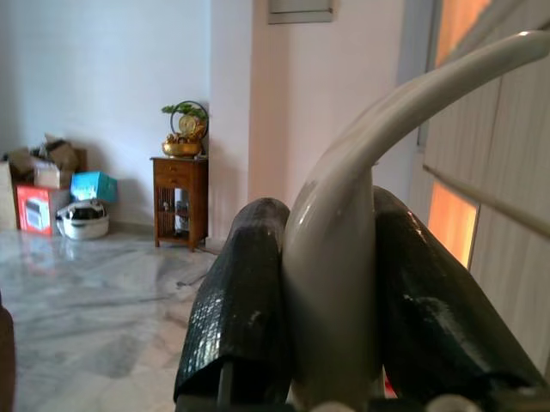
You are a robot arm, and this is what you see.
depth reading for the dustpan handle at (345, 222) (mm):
61
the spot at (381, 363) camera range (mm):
67
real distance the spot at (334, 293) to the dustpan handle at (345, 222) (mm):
13
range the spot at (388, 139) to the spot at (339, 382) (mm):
47
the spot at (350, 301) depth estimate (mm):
64
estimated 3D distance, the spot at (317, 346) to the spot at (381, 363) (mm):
13
